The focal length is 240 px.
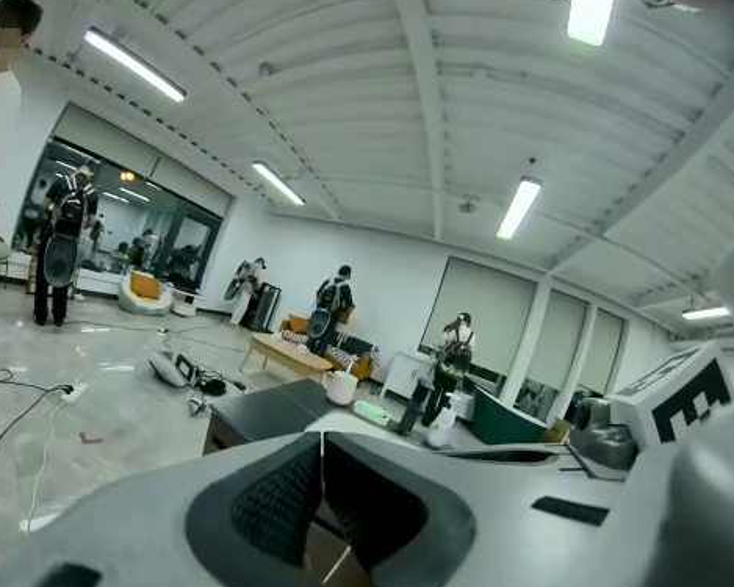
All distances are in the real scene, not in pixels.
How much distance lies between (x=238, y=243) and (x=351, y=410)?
4.896 m

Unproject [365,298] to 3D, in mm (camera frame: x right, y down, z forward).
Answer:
(-25, 83, 4302)

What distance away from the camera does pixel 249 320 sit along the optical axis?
4340 millimetres

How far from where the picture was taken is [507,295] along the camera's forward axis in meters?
3.833

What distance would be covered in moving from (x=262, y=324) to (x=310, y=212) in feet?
8.400

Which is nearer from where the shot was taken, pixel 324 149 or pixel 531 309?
pixel 324 149

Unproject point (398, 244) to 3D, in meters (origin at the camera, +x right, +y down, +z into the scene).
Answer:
(0.574, -0.879, 4.350)

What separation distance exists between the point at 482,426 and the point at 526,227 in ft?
8.923

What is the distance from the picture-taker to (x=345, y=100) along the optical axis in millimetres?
1915

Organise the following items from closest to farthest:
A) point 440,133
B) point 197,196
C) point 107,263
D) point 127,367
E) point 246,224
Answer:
point 127,367
point 440,133
point 107,263
point 197,196
point 246,224

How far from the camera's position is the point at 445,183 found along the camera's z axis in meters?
2.789

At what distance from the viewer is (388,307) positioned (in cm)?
418.3

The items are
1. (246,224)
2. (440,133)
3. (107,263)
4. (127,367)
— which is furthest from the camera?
(246,224)

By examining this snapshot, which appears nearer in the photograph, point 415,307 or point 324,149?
point 324,149

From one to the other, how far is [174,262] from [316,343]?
3.139 m

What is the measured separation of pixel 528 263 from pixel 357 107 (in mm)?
3269

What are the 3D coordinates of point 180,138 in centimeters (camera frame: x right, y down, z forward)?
(-287.5, -267.7, 280.4)

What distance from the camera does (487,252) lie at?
373.6 cm

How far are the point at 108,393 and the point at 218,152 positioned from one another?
12.947 feet

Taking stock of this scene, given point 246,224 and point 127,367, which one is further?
point 246,224

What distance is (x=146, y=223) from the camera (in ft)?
9.380

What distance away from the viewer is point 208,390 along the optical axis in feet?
5.083

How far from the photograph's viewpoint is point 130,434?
74.0 centimetres
